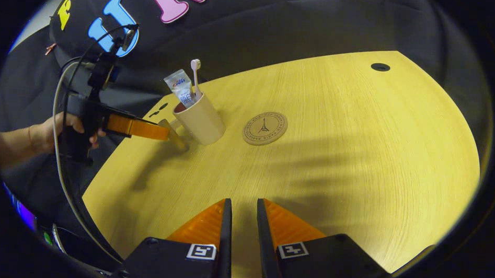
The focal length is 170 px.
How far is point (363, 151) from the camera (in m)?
0.185
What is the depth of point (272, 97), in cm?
39.7
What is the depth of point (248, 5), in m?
0.366
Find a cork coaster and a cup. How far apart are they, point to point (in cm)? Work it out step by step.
Cork coaster: pixel (266, 127), depth ≈ 32.0 cm
Cup: pixel (198, 118), depth ≈ 32.3 cm
Difference in the image plane ≈ 13.2 cm
Depth difference = 32.3 - 32.0 = 0.3 cm
Distance = √(difference in the image plane² + depth difference²) = √(13.2² + 0.3²) = 13.2 cm
